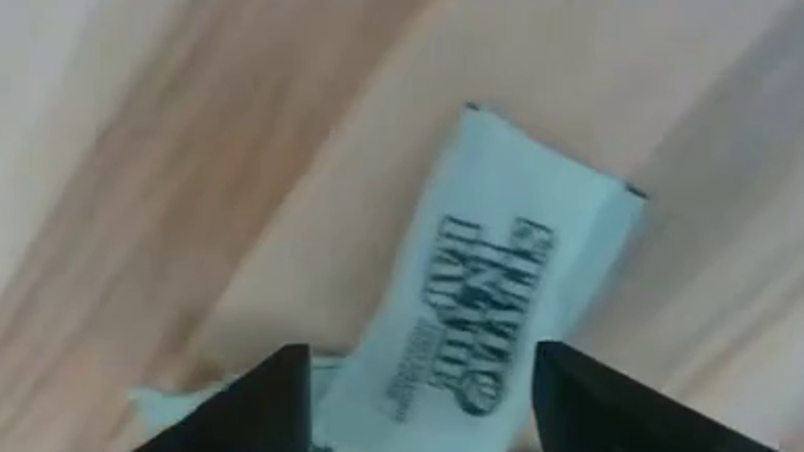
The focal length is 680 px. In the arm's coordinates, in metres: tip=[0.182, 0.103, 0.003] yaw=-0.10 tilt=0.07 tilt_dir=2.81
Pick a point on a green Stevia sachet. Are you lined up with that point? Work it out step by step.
Green Stevia sachet: pixel (478, 325)
Going straight down, the gripper lands at: (429, 357)
Offset right in the image ≈ 0.007 m
Offset up in the image ≈ 0.006 m
Image right, in the arm's axes = (cos(yaw), sin(yaw)) = (cos(-0.10), sin(-0.10)) = (0.995, -0.100)
Image up, in the arm's axes = (-sin(yaw), cos(yaw)) = (0.100, 0.995)
Move = offset right × image right + offset up × image up = 0.007 × (0.995, -0.100) + 0.006 × (0.100, 0.995) = (0.008, 0.005) m
Goal = tip + move = (0.182, 0.103) + (0.008, 0.005) = (0.190, 0.108) m
Length of the move = √(0.008² + 0.005²) = 0.009 m
Lined up (within 0.02 m)? 0.009 < 0.02, so yes
